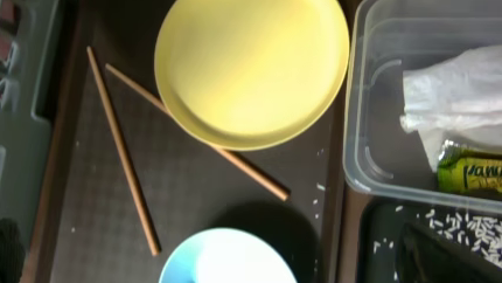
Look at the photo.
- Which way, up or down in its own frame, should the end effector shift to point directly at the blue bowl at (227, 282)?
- Down
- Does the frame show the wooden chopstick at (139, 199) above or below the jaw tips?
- Above
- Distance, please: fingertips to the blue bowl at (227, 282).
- ~271 millimeters
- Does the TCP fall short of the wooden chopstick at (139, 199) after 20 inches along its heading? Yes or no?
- No
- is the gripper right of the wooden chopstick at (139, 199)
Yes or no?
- Yes
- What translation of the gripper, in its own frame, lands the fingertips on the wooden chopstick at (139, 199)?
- Left by 67 millimeters / down by 165 millimeters / forward by 241 millimeters
